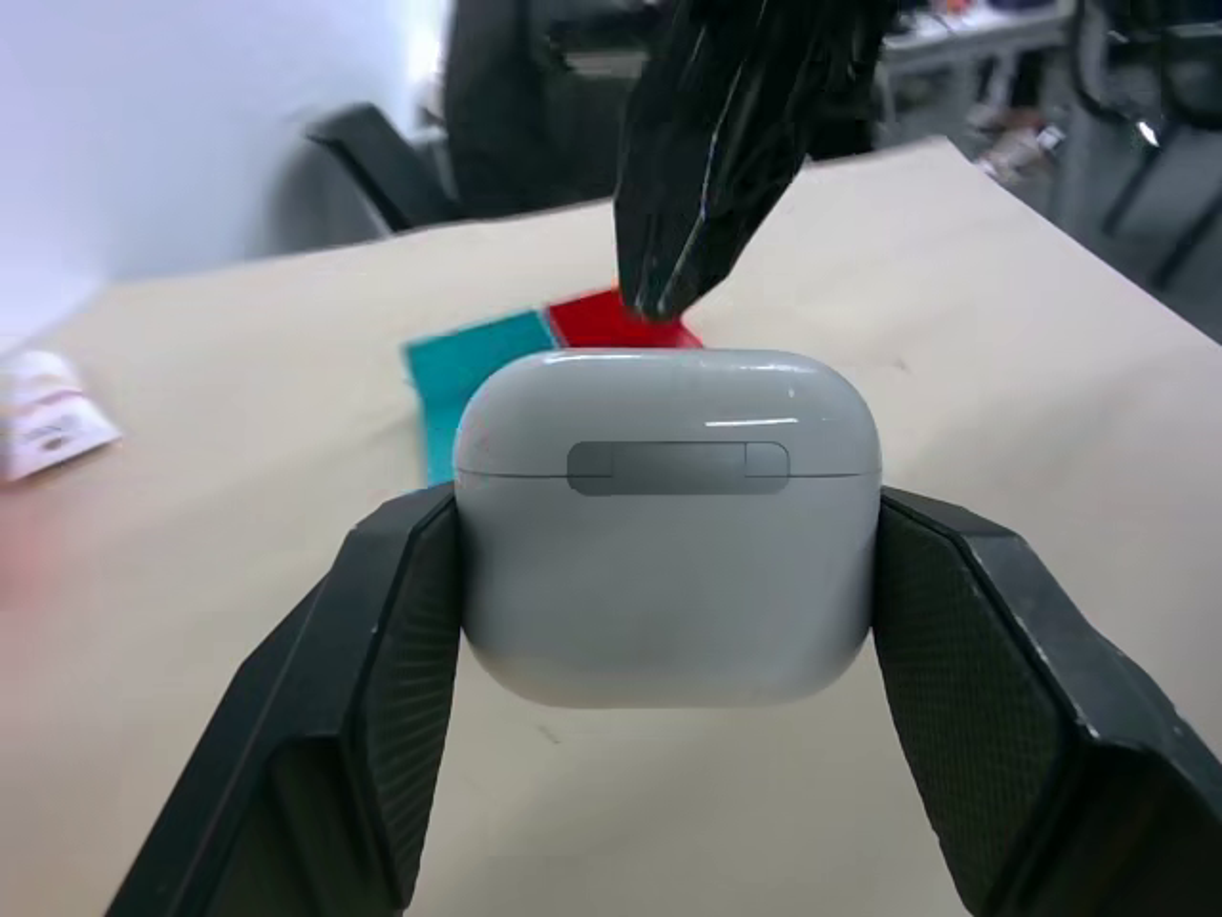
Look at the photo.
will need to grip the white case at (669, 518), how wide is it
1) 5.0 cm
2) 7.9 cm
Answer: 1
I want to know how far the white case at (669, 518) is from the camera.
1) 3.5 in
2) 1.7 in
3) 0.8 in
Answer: 1
